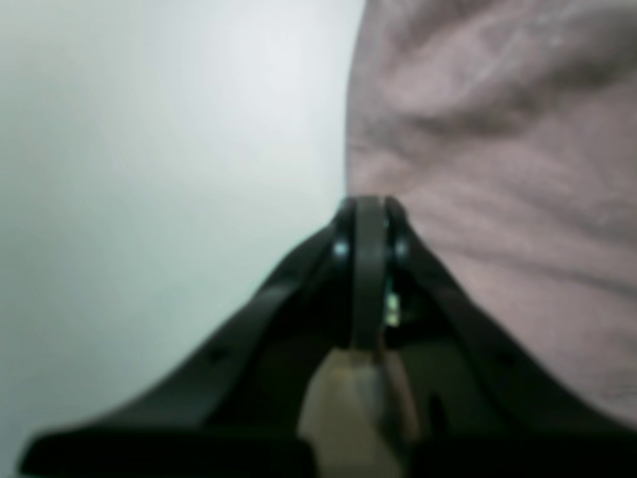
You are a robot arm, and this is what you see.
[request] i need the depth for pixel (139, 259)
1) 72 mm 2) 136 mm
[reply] 2
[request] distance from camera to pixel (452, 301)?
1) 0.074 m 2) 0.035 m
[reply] 1
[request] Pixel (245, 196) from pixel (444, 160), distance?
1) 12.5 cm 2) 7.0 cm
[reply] 2
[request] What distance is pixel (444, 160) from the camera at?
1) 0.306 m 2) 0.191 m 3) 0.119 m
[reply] 3
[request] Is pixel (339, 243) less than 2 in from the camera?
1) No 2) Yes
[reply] 1
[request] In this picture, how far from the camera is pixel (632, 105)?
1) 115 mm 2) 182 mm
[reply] 1
